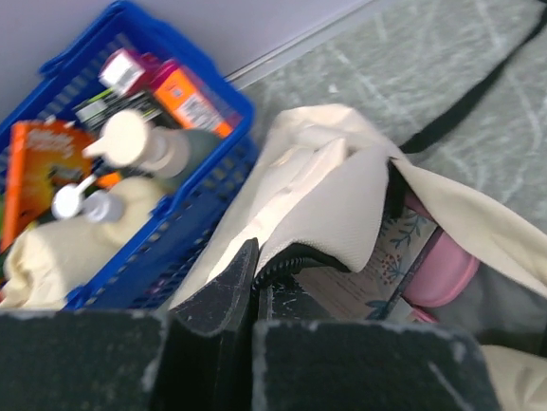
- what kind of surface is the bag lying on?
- A grey, marbled-looking floor.
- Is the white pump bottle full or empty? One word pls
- Unknown
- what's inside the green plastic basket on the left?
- The basket is blue; it holds bottles and boxes.
- The point located at (447, 270) is how far from the camera?
- Approx. 340 millimetres
- How far from the camera would you say pixel (27, 305) is?
- Approx. 385 millimetres
- Please tell me the depth of pixel (120, 350) as seen from the camera.
- Approx. 32 millimetres
